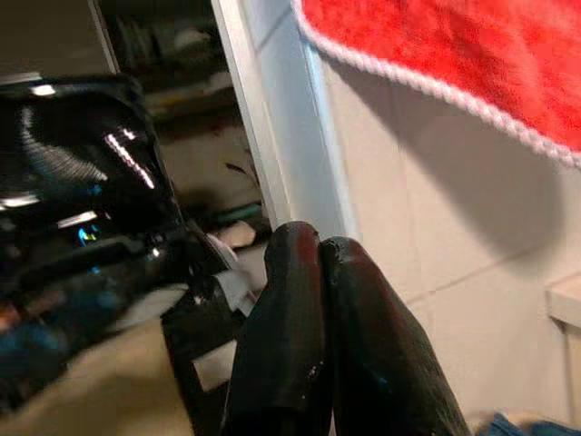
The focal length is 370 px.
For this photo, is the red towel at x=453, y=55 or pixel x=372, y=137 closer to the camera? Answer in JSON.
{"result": "red towel at x=453, y=55"}
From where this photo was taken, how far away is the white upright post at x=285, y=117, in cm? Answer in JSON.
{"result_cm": 38.4}
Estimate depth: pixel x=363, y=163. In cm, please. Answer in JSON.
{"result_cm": 31.7}
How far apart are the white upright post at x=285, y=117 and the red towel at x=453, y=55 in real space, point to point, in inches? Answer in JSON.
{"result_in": 7.6}
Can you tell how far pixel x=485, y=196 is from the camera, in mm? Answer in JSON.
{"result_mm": 357}
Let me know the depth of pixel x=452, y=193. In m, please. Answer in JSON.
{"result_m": 0.346}
